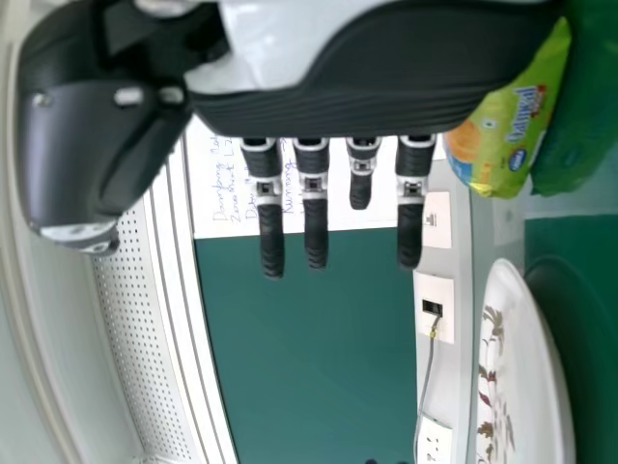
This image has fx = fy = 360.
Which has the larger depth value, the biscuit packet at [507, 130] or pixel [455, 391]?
Probably pixel [455, 391].
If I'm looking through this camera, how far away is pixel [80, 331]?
84.2 cm, roughly.
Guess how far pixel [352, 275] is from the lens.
Its depth is about 70.4 cm.
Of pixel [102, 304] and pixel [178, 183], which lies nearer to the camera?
Pixel [178, 183] sits closer.
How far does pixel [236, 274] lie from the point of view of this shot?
It's about 78.0 cm away.
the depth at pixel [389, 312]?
69.1 cm, roughly.
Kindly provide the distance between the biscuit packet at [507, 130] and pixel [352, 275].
About 57.3 cm apart.
